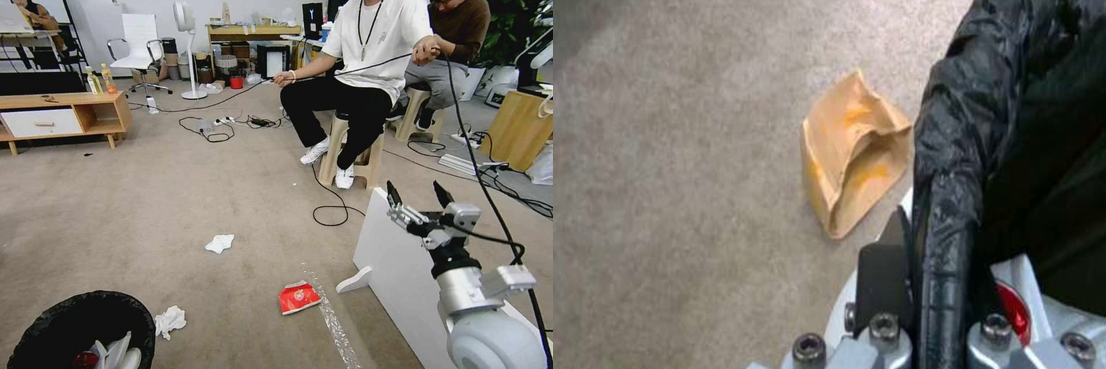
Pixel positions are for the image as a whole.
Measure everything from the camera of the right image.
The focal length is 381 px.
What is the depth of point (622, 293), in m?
0.428
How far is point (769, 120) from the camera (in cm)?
55.5
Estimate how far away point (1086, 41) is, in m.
0.138
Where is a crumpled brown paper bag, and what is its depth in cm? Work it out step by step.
Position in the image: (850, 161)
Edge pixels: (806, 116), (885, 194)
Apparent span = √((885 - 806)² + (194 - 116)²) = 111 px
Real span ≈ 13.9 cm
Depth = focal length × real span / apparent span = 381 × 13.9 / 111 = 47.7 cm
